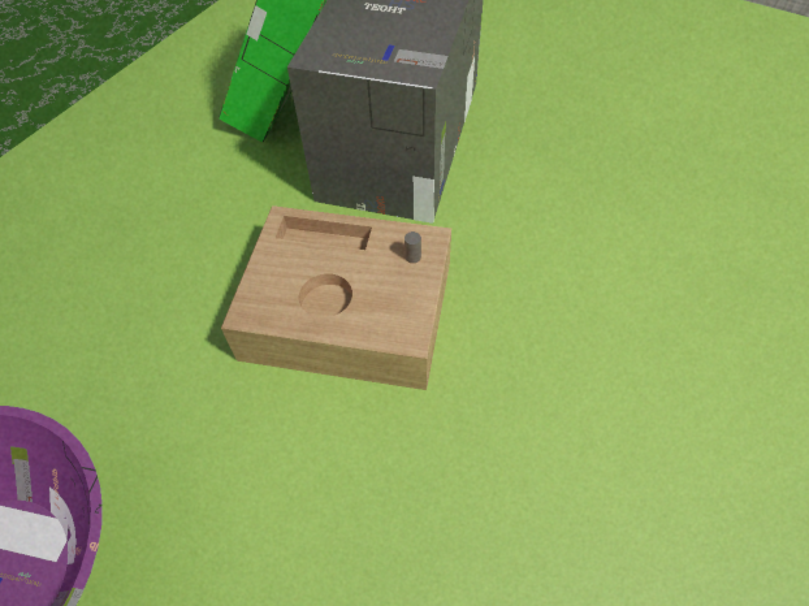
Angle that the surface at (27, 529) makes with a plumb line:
90°
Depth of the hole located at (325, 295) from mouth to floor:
7 mm
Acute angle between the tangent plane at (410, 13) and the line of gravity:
90°
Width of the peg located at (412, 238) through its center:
7 mm
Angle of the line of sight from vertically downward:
35°
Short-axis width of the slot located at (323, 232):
13 mm
